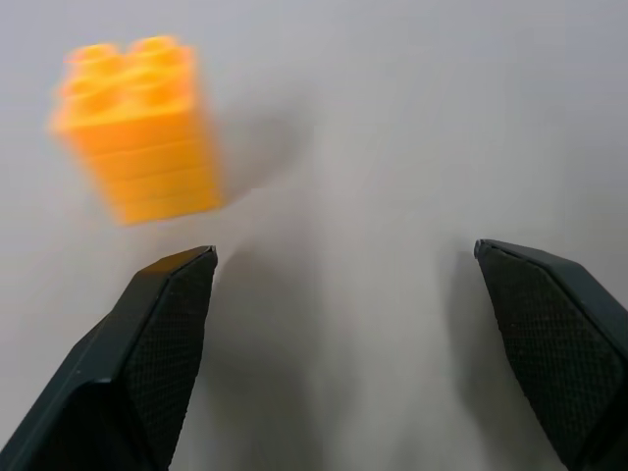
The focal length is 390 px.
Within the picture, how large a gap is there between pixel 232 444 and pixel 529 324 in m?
0.066

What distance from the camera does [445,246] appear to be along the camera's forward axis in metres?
0.110

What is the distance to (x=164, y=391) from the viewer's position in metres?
0.065

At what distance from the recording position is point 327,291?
102 millimetres

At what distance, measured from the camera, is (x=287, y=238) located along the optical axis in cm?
11.3

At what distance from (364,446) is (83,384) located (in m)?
0.055

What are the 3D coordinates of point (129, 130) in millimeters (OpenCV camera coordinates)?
(-43, -24, 88)

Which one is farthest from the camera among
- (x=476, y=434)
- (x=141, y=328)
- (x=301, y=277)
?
(x=301, y=277)

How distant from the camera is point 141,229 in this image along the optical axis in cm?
11.7

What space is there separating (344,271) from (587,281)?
55 millimetres

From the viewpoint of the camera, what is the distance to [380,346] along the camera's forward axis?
93 millimetres

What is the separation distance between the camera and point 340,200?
0.121 metres

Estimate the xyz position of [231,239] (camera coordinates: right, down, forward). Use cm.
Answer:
(-2.5, 0.1, 11.4)

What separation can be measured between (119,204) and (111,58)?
37 mm

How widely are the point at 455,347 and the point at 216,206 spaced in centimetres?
7.7

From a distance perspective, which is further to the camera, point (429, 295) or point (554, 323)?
point (429, 295)

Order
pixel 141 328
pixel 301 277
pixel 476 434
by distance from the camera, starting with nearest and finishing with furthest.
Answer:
pixel 141 328 < pixel 476 434 < pixel 301 277

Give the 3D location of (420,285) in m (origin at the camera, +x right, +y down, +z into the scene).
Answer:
(0.028, 0.013, 0.103)

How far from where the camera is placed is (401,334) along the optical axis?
95 millimetres

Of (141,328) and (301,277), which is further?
(301,277)

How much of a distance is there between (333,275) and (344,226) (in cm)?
1.7

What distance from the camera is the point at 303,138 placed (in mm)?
132

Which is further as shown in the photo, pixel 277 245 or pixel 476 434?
pixel 277 245
